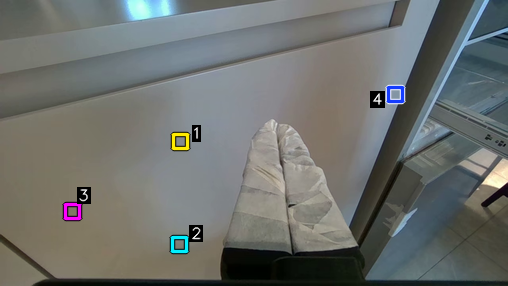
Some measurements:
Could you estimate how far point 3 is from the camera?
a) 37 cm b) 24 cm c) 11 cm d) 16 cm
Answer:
b
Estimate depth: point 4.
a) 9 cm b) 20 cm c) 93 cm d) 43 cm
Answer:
d
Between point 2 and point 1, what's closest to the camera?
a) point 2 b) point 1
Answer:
b
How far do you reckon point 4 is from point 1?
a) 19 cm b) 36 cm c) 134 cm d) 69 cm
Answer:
b
